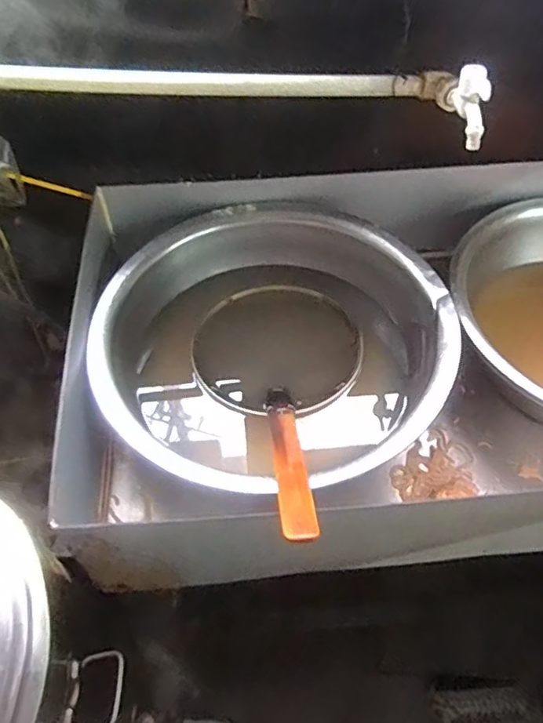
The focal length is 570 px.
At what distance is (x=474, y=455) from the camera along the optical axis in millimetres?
942

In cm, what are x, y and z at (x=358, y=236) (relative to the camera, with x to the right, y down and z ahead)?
(14.9, -21.5, 98.0)

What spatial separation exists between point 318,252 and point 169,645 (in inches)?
37.40

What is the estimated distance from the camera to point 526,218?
3.434 feet

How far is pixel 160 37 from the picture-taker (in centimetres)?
78.8

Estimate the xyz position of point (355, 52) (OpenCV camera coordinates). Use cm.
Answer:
(12.4, -45.5, 84.0)

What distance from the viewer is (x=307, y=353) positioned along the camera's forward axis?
3.330 ft

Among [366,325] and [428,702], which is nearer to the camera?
[366,325]

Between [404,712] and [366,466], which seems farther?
[404,712]

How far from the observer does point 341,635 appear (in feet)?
4.50

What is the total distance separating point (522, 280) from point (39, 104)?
1.13 meters

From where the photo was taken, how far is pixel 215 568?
785 mm

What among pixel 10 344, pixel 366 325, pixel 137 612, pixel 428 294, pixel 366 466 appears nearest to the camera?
pixel 10 344

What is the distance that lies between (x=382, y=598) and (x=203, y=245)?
0.95 m

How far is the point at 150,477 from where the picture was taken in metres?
0.93

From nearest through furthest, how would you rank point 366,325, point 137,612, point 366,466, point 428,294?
point 366,466 < point 428,294 < point 366,325 < point 137,612

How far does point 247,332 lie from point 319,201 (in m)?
0.27

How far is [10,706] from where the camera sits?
1.945 ft

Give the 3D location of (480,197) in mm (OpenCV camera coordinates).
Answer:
(370, -291, 1010)

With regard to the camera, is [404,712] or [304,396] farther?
[404,712]

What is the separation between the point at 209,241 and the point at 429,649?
3.536 ft

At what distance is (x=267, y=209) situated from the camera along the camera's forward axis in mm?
1032

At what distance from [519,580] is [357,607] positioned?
394mm
